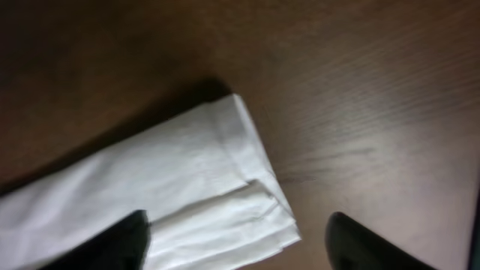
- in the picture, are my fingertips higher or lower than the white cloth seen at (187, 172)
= lower
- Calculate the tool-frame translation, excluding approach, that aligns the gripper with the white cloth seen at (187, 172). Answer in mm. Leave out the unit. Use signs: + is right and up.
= [-34, -21]
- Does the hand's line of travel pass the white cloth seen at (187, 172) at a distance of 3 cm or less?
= no
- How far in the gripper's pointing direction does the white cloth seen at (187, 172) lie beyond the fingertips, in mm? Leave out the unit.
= 68
